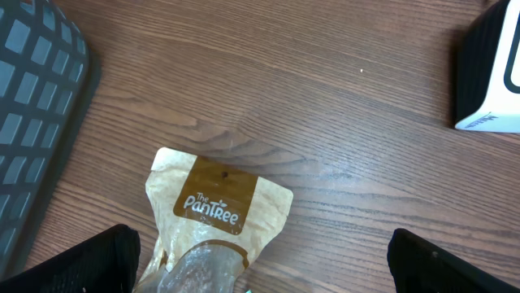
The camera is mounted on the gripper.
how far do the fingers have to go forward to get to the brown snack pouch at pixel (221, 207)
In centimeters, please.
13.0 cm
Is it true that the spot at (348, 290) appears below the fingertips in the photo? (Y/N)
Y
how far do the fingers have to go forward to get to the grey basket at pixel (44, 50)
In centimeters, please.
16.6 cm
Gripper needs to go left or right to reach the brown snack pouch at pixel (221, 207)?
left
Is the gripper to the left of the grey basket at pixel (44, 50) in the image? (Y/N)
N
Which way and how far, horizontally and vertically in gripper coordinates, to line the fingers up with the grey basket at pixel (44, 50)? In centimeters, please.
18.5 cm left, 4.8 cm up
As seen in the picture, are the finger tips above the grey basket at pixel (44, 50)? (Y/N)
N
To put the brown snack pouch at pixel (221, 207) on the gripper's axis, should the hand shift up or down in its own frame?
down
